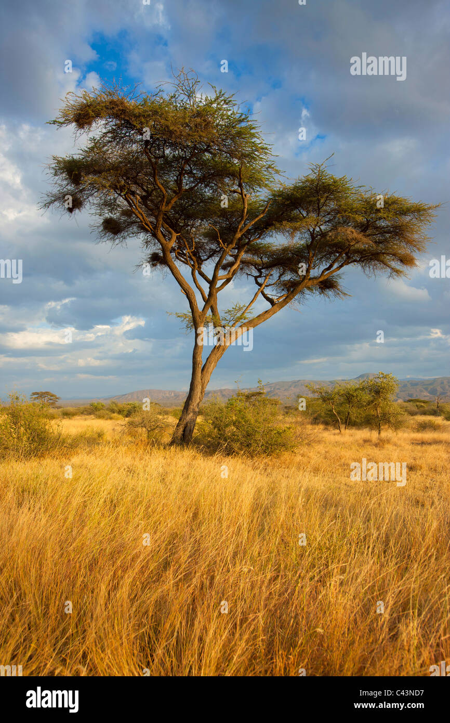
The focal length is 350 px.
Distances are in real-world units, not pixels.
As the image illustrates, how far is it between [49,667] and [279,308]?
11922 millimetres

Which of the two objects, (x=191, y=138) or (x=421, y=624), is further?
(x=191, y=138)

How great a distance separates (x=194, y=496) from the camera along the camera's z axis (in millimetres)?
4727

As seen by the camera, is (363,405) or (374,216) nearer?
(374,216)

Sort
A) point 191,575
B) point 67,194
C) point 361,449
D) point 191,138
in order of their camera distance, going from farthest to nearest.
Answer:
point 361,449
point 67,194
point 191,138
point 191,575

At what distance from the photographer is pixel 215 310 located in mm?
11641

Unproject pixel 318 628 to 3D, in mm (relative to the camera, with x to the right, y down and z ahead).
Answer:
(542, 1551, 2047)

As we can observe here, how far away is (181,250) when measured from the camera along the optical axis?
41.4ft

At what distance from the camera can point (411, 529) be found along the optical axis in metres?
3.94

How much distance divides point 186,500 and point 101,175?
29.2 ft

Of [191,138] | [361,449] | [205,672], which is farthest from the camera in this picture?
[361,449]

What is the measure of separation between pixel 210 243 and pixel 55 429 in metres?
8.36

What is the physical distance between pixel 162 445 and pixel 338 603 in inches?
350

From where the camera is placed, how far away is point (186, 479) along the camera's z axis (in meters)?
6.04

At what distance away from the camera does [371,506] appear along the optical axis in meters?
4.64

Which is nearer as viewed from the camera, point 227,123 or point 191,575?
point 191,575

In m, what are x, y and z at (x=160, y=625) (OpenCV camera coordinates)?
(-0.41, 1.66, 2.21)

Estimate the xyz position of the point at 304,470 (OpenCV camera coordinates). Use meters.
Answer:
(1.96, 2.69, 8.66)

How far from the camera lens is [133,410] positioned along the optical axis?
97.1 ft

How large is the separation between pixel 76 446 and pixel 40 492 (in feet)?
19.7

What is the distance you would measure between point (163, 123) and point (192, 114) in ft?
3.05

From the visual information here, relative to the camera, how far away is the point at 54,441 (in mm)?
9555

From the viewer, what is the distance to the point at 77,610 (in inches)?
92.1
